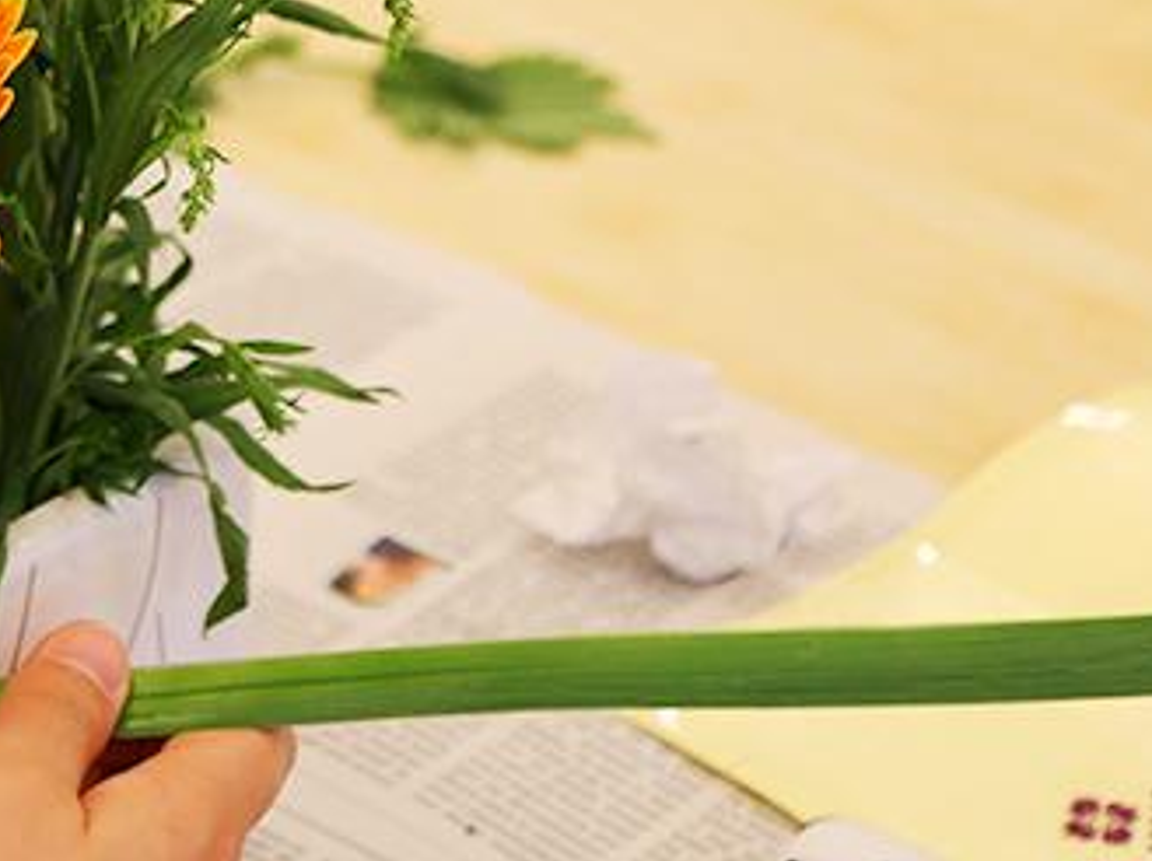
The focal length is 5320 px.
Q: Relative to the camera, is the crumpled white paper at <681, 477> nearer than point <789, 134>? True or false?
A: True.
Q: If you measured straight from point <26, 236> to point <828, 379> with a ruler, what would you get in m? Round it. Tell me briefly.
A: They're about 0.4 meters apart.
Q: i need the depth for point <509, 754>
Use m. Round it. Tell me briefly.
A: Roughly 1.3 meters from the viewpoint.
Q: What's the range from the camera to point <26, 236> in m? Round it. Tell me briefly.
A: 1.1 meters from the camera.
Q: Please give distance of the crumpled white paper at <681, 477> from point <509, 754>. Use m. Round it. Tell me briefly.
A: About 0.1 meters apart.
